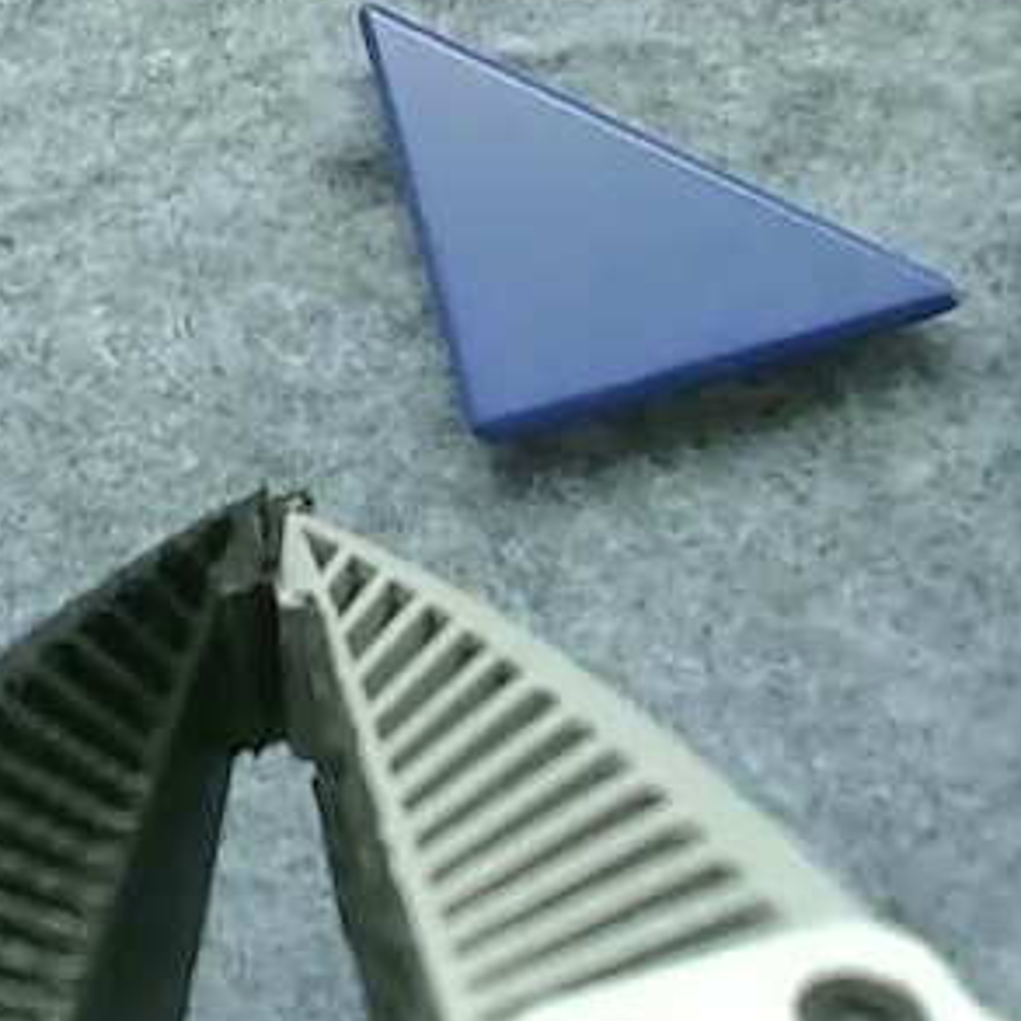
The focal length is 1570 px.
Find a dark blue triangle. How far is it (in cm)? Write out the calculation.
Pixel: (611, 273)
Opposite edges: (528, 430), (664, 148)
Span in pixels = √((664 - 528)² + (430 - 148)²) = 313 px
Physical span ≈ 3.0 cm
Depth = focal length · physical span / span in pixels = 1570 · 3.0 / 313 = 15.0 cm
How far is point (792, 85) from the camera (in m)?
0.161
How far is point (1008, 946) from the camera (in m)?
0.136
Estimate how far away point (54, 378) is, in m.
0.169
